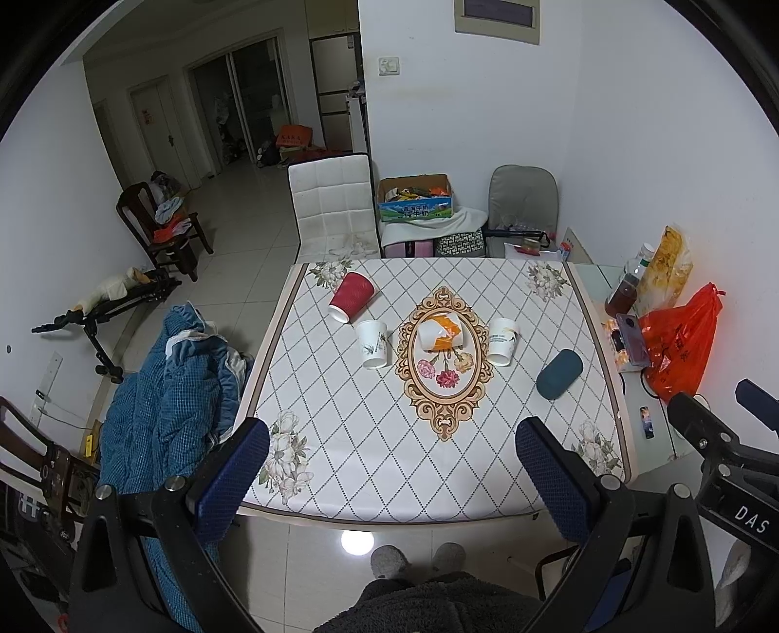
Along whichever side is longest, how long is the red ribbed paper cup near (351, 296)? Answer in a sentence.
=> The true length of the red ribbed paper cup near (351, 296), not its pixel size, is 137 mm.
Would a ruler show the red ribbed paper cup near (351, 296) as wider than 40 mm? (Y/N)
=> Y
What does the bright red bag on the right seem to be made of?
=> It seems to be made of thin plastic.
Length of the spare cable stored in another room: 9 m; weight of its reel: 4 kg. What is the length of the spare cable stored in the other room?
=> The spare cable is 9 m long.
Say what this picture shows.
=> It shows a wide-angle view of a home dining area where gripper arms are held before a cloth-covered table with cups scattered on it.
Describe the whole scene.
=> A table with a patterned white cloth stands in a white-walled room, with several cups and a dark cylindrical object on it. Two chairs and a box of items are behind it, a blue quilted cover is on the left, and bags and a bottle are on the right. Black gripper arms reach in from the bottom, and a person's legs and slippers or socks show below the table.
